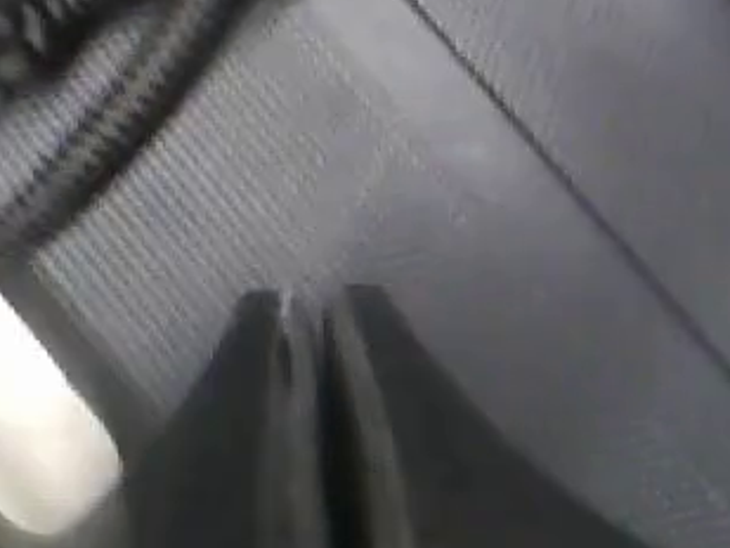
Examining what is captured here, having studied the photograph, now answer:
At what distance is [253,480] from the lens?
3.17 inches

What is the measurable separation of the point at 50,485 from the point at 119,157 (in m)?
0.05

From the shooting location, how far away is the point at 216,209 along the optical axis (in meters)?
0.16

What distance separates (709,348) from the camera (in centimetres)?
16.9

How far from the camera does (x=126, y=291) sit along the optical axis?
0.16m

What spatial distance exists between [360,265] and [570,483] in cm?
4.1

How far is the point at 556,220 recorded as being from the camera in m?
0.17

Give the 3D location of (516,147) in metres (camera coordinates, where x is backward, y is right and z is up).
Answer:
(-0.167, 0.022, 0.018)

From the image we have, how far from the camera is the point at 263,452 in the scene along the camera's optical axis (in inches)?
3.34

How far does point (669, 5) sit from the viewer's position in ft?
0.56

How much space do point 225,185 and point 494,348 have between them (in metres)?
0.04

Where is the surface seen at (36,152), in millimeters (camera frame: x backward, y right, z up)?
(-159, -46, 17)

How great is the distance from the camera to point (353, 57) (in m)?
0.17

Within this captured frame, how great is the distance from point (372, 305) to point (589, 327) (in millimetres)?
64

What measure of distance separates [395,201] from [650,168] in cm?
3.7

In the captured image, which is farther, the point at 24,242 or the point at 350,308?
the point at 24,242

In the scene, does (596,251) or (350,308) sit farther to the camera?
(596,251)

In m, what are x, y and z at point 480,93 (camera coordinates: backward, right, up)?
(-0.167, 0.017, 0.026)

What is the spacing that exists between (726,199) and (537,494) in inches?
4.01

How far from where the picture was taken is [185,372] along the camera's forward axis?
16.3 cm

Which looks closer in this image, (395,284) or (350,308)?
(350,308)
